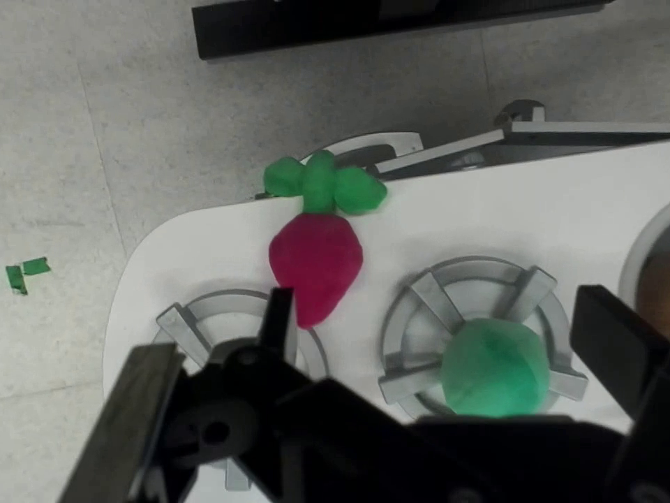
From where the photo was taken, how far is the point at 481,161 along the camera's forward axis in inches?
15.22

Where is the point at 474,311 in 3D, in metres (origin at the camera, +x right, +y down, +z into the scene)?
(0.094, 0.041, 0.342)

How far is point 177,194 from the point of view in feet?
2.598

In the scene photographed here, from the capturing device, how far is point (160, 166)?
786 millimetres

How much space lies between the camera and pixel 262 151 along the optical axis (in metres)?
0.779

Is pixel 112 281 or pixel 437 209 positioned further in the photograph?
pixel 112 281

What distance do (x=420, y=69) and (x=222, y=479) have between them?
0.611 meters

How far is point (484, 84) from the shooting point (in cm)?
74.8

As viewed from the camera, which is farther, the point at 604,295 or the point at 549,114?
the point at 549,114

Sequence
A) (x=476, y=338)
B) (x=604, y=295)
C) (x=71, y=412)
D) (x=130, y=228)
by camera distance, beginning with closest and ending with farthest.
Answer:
(x=604, y=295) < (x=476, y=338) < (x=130, y=228) < (x=71, y=412)

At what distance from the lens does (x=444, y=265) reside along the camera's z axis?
1.120ft

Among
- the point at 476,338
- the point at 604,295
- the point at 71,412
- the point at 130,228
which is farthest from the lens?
the point at 71,412

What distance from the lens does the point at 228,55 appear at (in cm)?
73.9

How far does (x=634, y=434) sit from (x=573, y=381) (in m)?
0.279

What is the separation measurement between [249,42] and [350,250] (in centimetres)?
52.9

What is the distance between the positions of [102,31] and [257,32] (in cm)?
23.3

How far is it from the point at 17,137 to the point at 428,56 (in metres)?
0.629

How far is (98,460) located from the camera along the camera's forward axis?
0.278 ft

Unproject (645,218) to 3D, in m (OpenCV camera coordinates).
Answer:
(0.209, -0.022, 0.339)

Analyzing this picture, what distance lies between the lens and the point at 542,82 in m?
0.746

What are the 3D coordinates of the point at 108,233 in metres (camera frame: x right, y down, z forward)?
(-0.352, -0.028, 0.805)

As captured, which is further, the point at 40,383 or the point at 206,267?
the point at 40,383

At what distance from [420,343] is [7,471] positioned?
0.864 m
